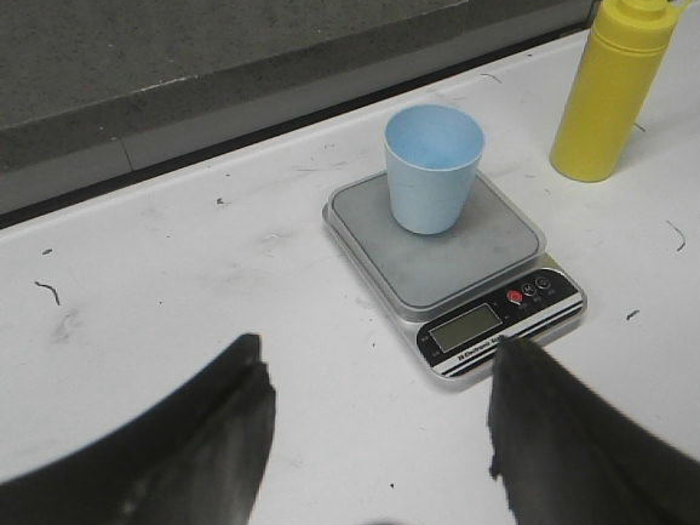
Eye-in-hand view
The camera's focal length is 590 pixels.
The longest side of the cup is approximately ten centimetres.
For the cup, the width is seven centimetres.
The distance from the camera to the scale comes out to forty-five centimetres.
